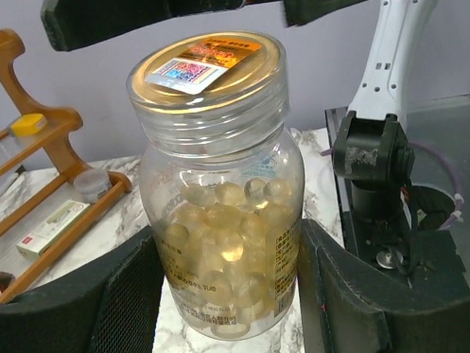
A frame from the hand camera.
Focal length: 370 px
Please work out how wide the jar @ 222,165 is.

Just about 4.7 cm.

Quick check: width of the lid @ 243,106?

Approximately 3.5 cm.

need distance the jar @ 222,165 to the lid @ 243,106

That's roughly 1.6 cm.

